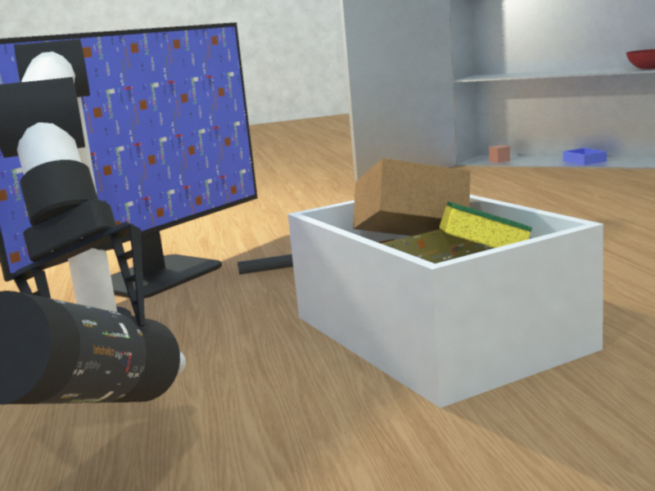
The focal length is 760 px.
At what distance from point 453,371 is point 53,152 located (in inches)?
19.70

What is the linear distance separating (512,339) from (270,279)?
602 mm

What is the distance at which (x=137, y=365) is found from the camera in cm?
71.4

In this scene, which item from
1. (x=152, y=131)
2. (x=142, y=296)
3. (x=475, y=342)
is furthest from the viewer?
(x=152, y=131)

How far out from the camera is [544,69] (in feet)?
7.483

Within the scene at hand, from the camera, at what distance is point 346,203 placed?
120.6 centimetres

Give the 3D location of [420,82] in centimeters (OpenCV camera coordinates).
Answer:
(26.9, -47.3, 221.6)

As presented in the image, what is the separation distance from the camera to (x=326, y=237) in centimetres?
106.8

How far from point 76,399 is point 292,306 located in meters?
0.631

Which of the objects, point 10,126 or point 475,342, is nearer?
point 10,126

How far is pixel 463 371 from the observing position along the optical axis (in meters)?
0.895

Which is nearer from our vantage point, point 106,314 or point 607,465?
point 106,314

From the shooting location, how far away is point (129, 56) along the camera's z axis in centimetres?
140.0

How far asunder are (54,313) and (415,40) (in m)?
1.763

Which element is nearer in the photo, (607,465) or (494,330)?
(607,465)

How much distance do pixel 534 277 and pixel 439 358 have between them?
157 millimetres

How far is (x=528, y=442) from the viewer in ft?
2.628

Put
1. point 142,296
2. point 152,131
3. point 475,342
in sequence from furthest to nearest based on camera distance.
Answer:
point 152,131 → point 475,342 → point 142,296

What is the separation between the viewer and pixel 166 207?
1502mm

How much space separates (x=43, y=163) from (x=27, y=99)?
0.233 ft

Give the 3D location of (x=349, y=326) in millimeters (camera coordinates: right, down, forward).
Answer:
(30, 112, 1061)

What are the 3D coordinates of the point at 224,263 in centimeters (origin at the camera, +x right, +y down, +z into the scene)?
(-20.9, 3.7, 155.2)

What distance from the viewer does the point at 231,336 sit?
45.88 inches
